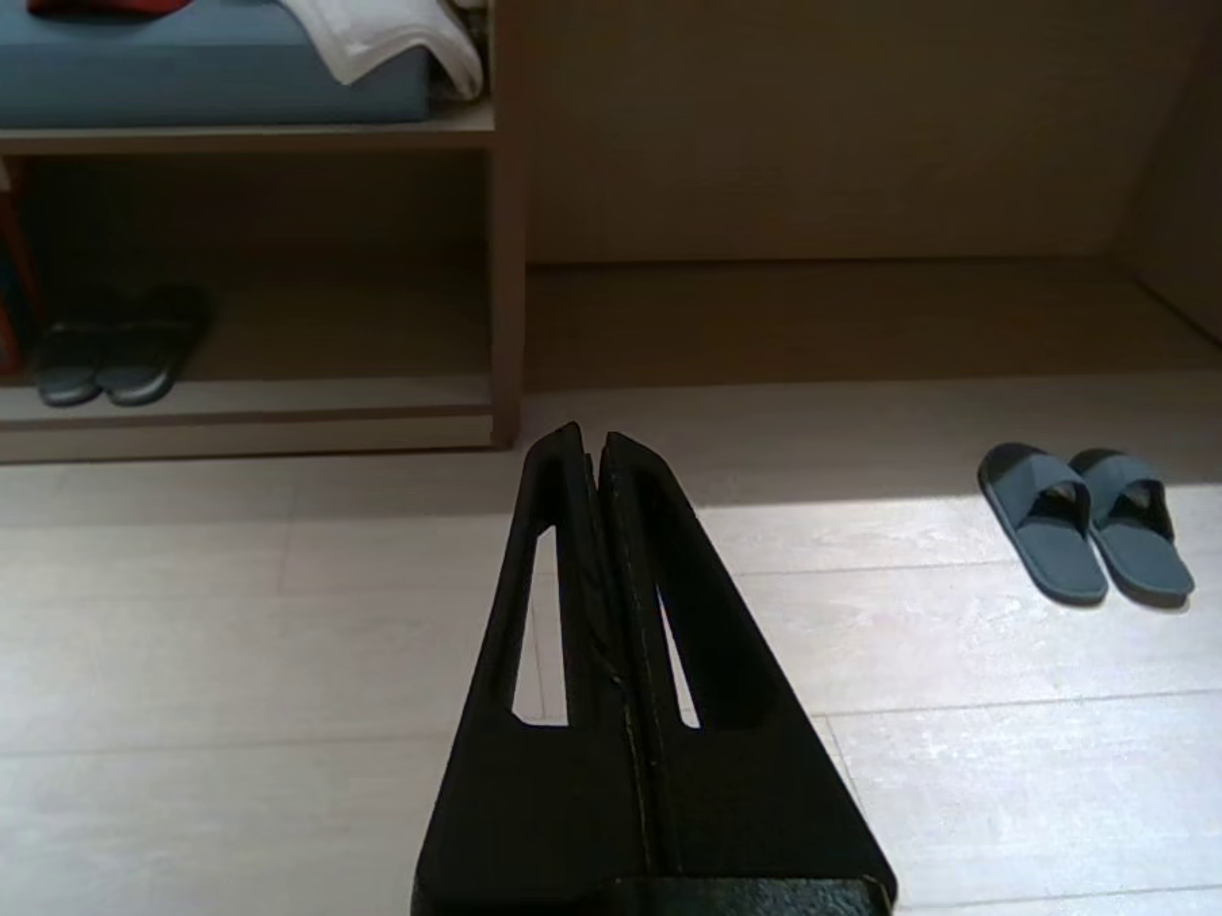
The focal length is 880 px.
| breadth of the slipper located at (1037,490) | 4.3 in |
